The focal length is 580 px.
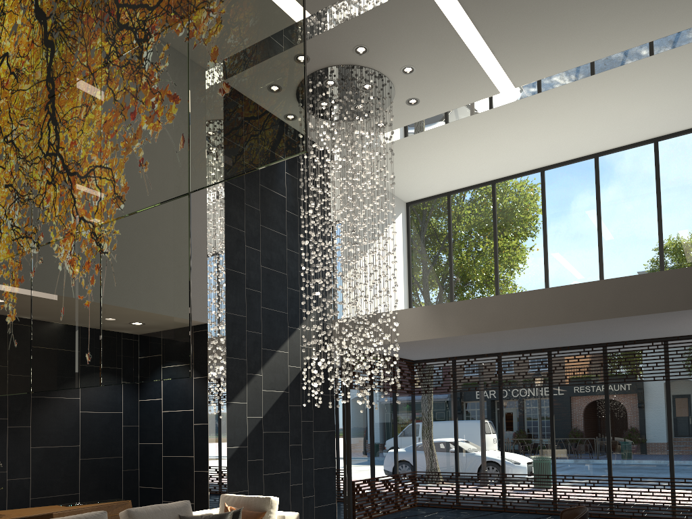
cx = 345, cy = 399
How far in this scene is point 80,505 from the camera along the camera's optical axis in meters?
6.21

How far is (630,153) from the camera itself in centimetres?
929

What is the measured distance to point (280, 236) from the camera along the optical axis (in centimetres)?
818

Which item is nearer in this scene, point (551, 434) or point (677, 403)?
point (677, 403)

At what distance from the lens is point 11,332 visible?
2347mm

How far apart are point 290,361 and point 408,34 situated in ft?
13.9

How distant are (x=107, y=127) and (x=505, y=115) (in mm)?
7687

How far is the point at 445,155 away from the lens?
374 inches

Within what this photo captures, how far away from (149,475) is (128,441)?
0.51m

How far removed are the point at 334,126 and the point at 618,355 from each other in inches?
218

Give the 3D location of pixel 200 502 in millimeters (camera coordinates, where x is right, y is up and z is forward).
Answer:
(-1735, -1227, 6944)

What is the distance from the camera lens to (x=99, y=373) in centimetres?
201

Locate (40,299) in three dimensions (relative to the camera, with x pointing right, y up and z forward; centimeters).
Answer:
(-117, 39, 224)

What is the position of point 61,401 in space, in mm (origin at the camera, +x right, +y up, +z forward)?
(-3302, -26, 6756)

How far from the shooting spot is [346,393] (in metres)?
9.36

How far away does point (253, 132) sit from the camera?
64.6 inches

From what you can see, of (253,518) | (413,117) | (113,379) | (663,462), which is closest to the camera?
(113,379)

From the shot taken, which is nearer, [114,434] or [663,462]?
[114,434]

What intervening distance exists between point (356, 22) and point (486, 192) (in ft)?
16.0

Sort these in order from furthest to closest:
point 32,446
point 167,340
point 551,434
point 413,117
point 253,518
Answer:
point 551,434
point 413,117
point 32,446
point 253,518
point 167,340

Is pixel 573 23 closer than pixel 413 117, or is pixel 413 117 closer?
pixel 573 23

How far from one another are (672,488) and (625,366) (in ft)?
6.50

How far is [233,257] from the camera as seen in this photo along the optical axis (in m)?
7.39
